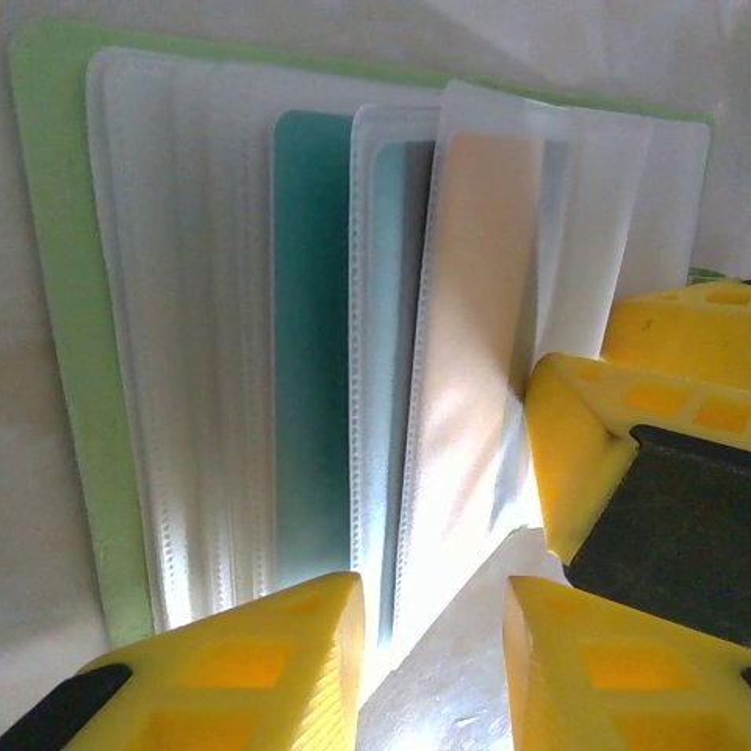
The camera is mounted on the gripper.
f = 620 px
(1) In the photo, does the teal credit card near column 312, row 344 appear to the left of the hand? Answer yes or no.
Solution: yes
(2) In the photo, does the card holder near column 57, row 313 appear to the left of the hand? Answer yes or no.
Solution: yes
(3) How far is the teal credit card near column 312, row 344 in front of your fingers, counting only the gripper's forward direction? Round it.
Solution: about 0.02m
